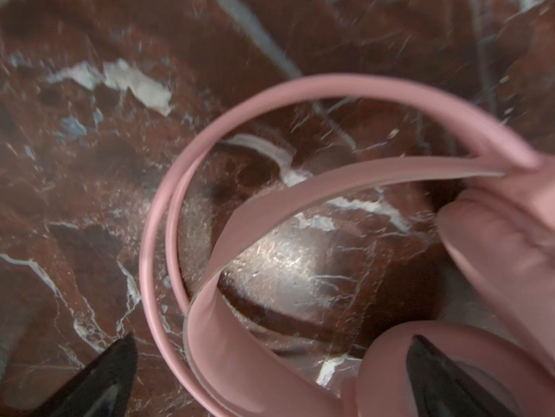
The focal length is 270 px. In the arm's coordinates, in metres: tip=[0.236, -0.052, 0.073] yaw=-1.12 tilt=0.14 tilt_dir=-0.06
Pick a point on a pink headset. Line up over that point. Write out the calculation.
Pink headset: at (549, 232)
Spot straight below the gripper: (255, 249)
Error right in the image ≈ 0.101 m
Error up in the image ≈ 0.038 m
Image right, in the arm's axes = (cos(yaw), sin(yaw)) = (cos(-1.12), sin(-1.12)) = (0.436, -0.900)
Image up, in the arm's axes = (-sin(yaw), cos(yaw)) = (0.900, 0.436)
Move = error right · image right + error up · image up = 0.101 · (0.436, -0.900) + 0.038 · (0.900, 0.436) = (0.078, -0.074) m
Goal = tip + move = (0.236, -0.052) + (0.078, -0.074) = (0.314, -0.126) m
Distance to move = √(0.078² + (-0.074)²) = 0.108 m
Lined up already (within 0.02 m)? 0.108 ≥ 0.02, so no
